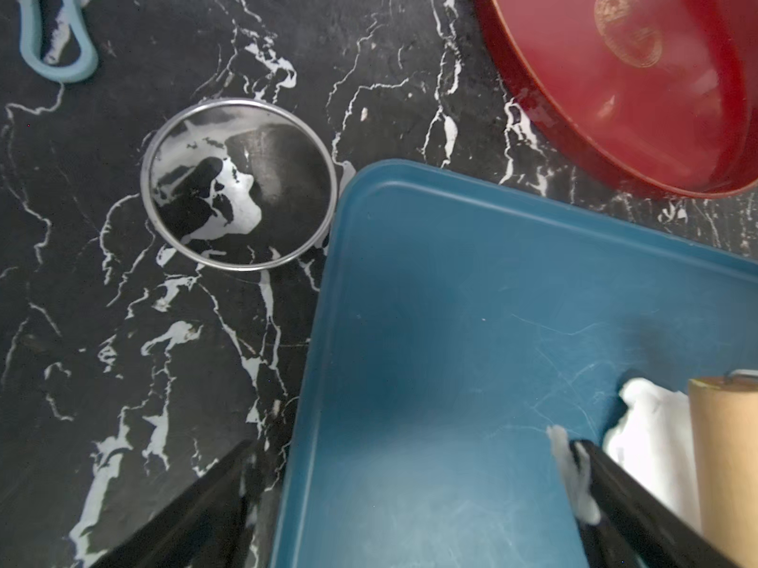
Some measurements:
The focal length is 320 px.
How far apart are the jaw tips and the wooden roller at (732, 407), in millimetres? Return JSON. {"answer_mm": 168}
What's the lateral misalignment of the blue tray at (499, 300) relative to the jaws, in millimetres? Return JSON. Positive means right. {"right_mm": 47}
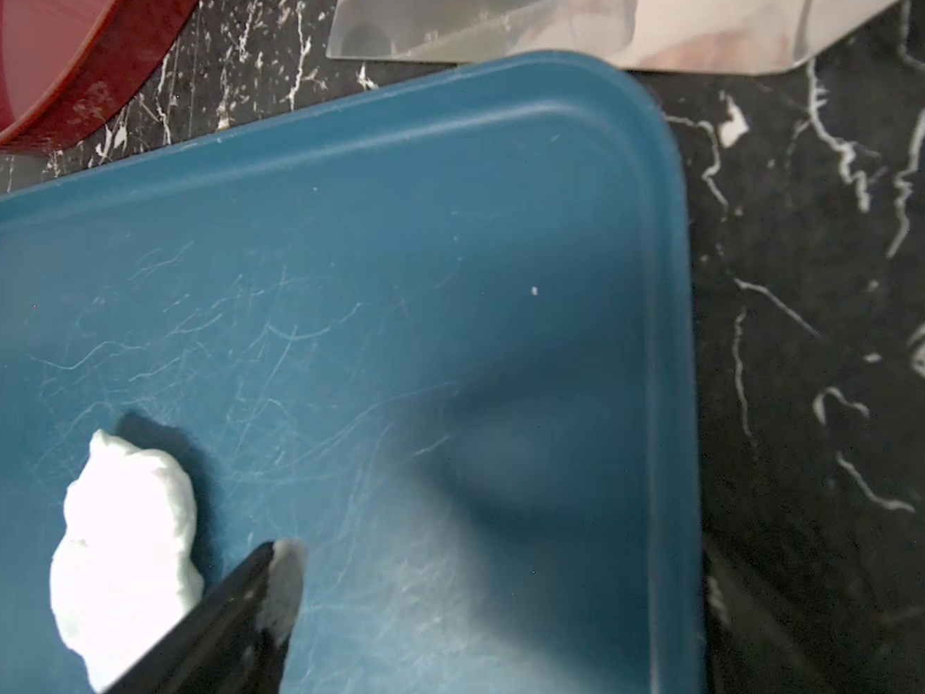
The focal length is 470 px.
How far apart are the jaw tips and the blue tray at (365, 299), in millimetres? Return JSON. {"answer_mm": 75}
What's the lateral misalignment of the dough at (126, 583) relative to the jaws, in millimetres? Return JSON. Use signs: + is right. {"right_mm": -121}
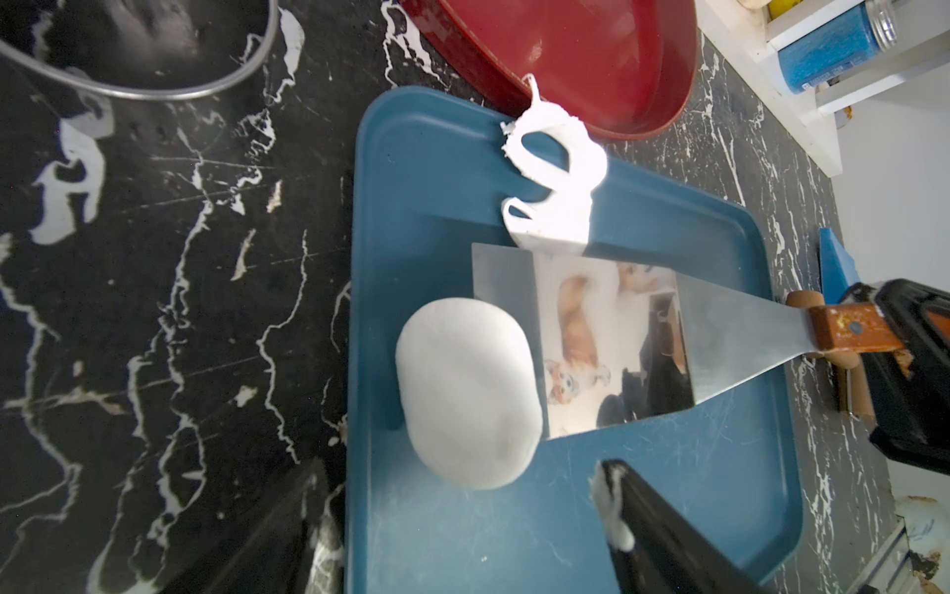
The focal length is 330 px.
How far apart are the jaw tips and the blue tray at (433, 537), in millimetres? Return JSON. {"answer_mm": 61}
